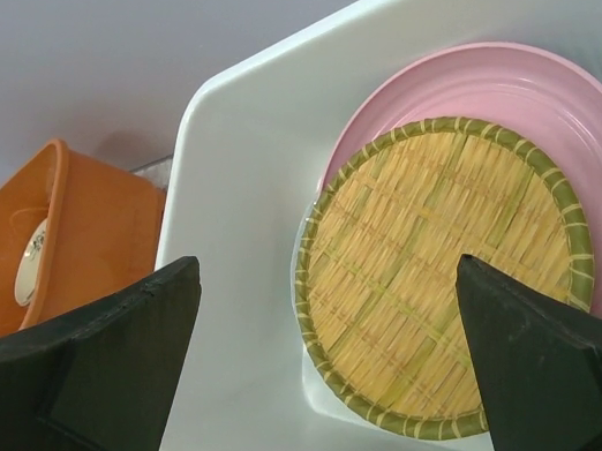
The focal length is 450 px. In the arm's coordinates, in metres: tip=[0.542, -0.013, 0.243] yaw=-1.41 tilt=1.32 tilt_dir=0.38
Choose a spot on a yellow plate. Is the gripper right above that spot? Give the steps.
Yellow plate: at (442, 279)
Going straight down, the gripper lands at: (480, 309)
Gap right in the picture ≈ -0.021 m
Gap up in the picture ≈ 0.020 m
Picture right, in the arm's axes = (cos(yaw), sin(yaw)) = (cos(-1.41), sin(-1.41)) = (0.160, -0.987)
Picture up, in the arm's axes = (-sin(yaw), cos(yaw)) = (0.987, 0.160)
Move = gap right · picture right + gap up · picture up = -0.021 · (0.160, -0.987) + 0.020 · (0.987, 0.160) = (0.016, 0.024) m
New position = tip + move = (0.542, -0.013) + (0.016, 0.024) = (0.558, 0.011) m
Length of the move = √(0.016² + 0.024²) = 0.029 m
Lined up (within 0.02 m)? 0.029 ≥ 0.02, so no
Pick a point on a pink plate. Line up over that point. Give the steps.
Pink plate: at (563, 100)
Going straight down, the gripper lands at: (480, 309)
Gap right in the picture ≈ 0.060 m
Gap up in the picture ≈ 0.095 m
Picture right, in the arm's axes = (cos(yaw), sin(yaw)) = (cos(-1.41), sin(-1.41)) = (0.160, -0.987)
Picture up, in the arm's axes = (-sin(yaw), cos(yaw)) = (0.987, 0.160)
Move = gap right · picture right + gap up · picture up = 0.060 · (0.160, -0.987) + 0.095 · (0.987, 0.160) = (0.103, -0.044) m
New position = tip + move = (0.542, -0.013) + (0.103, -0.044) = (0.645, -0.057) m
Length of the move = √(0.103² + (-0.044)²) = 0.112 m
Lined up already (within 0.02 m)? 0.112 ≥ 0.02, so no
